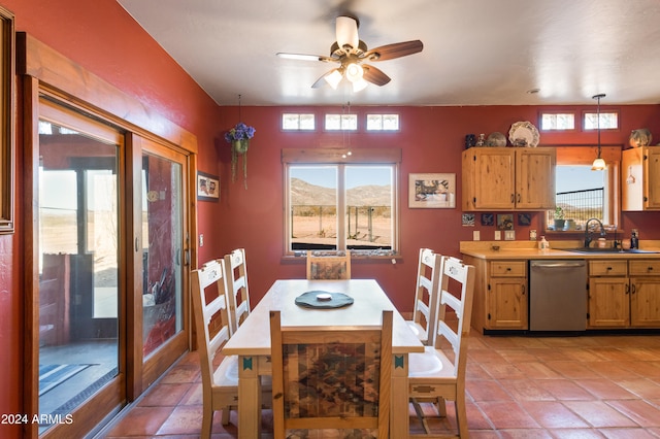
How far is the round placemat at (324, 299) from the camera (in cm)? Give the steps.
Edges: (295, 298), (354, 301)
Actual size: about 38.0 cm
Apparent size = sqrt((354 - 295)^2 + (301 - 298)^2) = 59 px
Focal length: about 320 px
Depth = focal length * actual size / apparent size = 320 * 38.0 / 59 = 206.1 cm
